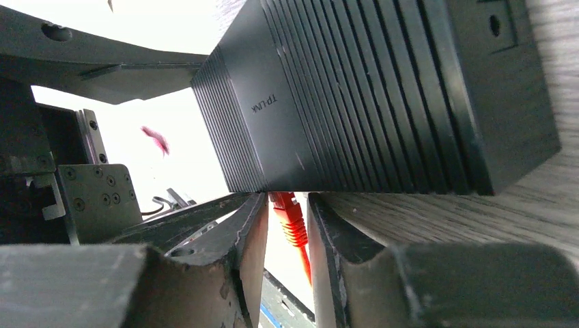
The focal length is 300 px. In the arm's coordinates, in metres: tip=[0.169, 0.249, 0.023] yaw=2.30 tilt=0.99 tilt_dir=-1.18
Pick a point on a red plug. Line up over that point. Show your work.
Red plug: pixel (293, 229)
Spot straight below the gripper: (285, 198)
Gap right in the picture ≈ 0.009 m
Gap up in the picture ≈ -0.014 m
Picture right, in the arm's axes = (cos(yaw), sin(yaw)) = (cos(2.30), sin(2.30)) = (-0.666, 0.746)
Picture up, in the arm's axes = (-sin(yaw), cos(yaw)) = (-0.746, -0.666)
Move = gap right * picture right + gap up * picture up = 0.009 * (-0.666, 0.746) + (-0.014) * (-0.746, -0.666) = (0.004, 0.016) m
New position = tip + move = (0.169, 0.249) + (0.004, 0.016) = (0.173, 0.265) m
Length of the move = sqrt(0.004^2 + 0.016^2) = 0.016 m
Lined up to begin with (within 0.02 m)? 0.016 < 0.02, so yes
